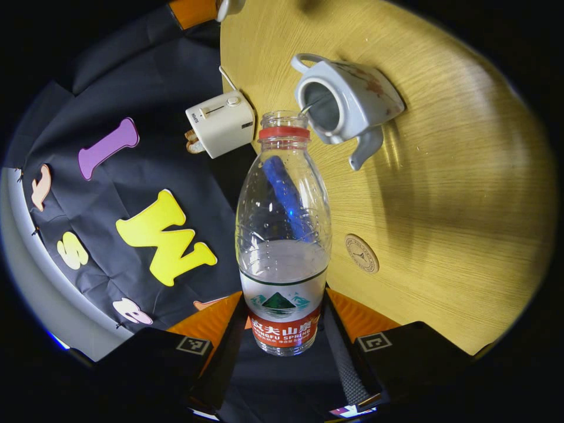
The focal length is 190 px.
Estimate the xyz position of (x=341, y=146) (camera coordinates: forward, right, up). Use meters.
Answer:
(0.252, 0.088, 0.110)

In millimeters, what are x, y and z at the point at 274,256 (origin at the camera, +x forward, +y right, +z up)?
(90, -4, -25)

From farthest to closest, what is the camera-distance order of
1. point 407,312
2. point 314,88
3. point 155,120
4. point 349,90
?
1. point 155,120
2. point 407,312
3. point 314,88
4. point 349,90

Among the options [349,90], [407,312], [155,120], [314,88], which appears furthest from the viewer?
[155,120]

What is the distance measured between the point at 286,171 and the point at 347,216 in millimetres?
300

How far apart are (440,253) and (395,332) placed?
6.85 inches

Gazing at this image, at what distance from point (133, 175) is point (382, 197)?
0.74 m

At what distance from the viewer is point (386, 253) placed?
279 millimetres

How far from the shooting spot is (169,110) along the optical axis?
1.623ft

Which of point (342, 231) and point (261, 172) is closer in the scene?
point (261, 172)

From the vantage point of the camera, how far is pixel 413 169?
0.15m

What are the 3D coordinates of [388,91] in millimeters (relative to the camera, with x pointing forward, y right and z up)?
(98, 81, 106)

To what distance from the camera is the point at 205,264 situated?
60.8 centimetres

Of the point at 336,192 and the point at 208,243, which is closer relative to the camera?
the point at 336,192

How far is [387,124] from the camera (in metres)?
0.15

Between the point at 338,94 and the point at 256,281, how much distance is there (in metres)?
0.14

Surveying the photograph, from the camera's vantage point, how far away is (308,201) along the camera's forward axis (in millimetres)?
91

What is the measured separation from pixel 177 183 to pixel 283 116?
0.58 meters

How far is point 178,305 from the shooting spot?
2.085 ft

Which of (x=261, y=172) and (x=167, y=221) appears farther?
(x=167, y=221)

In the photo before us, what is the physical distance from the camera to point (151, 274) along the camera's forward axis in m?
0.58

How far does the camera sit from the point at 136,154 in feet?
1.68

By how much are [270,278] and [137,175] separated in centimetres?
68.4
